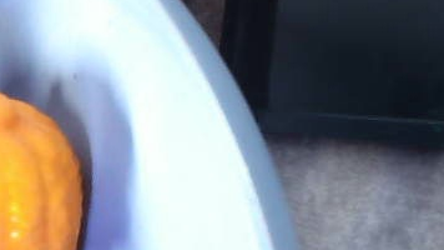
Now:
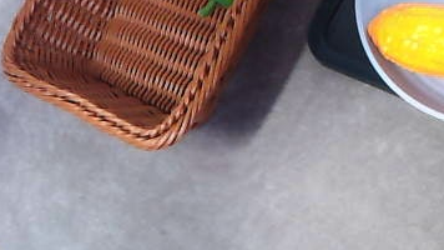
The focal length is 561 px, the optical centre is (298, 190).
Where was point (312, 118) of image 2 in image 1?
hidden
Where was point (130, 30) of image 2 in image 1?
hidden
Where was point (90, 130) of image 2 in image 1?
out of view
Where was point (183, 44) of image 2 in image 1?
hidden
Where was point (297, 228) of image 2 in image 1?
out of view
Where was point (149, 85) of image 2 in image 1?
hidden
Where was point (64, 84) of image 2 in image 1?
out of view
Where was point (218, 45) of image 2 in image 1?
hidden
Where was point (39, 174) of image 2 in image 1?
out of view
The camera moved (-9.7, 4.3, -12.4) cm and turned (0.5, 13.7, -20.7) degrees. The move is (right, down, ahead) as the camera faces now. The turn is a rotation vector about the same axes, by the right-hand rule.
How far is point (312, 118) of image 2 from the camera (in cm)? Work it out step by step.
Match in image 1: hidden, so can't triangulate
Depth ≈ 39.4 cm
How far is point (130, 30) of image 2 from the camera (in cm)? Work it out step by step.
Match in image 1: hidden, so can't triangulate
Depth ≈ 46.0 cm
